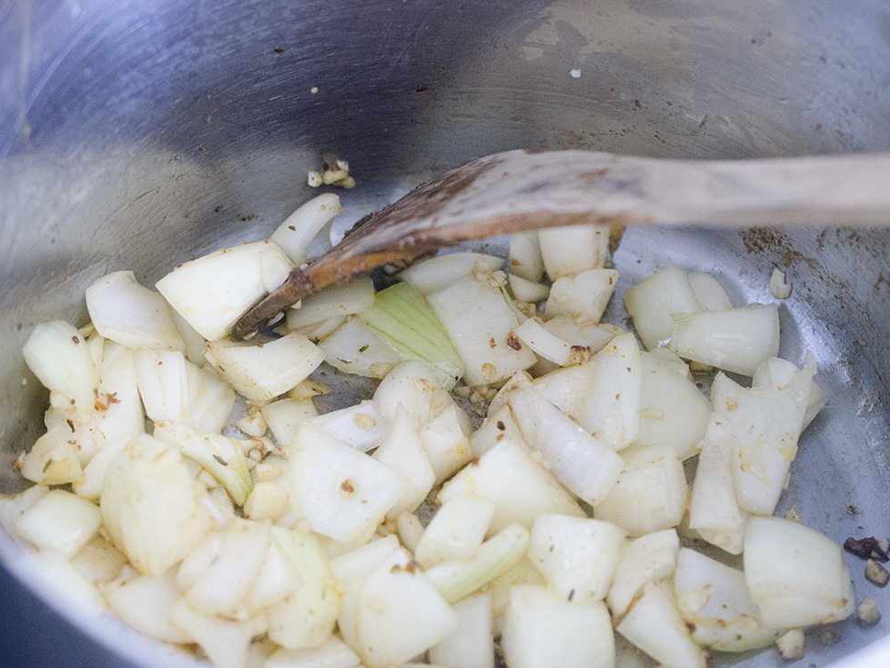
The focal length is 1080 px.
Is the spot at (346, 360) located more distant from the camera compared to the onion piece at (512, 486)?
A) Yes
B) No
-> A
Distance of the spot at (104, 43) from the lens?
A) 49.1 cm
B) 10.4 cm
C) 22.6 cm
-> C
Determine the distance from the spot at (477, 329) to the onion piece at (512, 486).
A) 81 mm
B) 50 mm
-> B
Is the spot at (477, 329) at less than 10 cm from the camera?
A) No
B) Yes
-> A
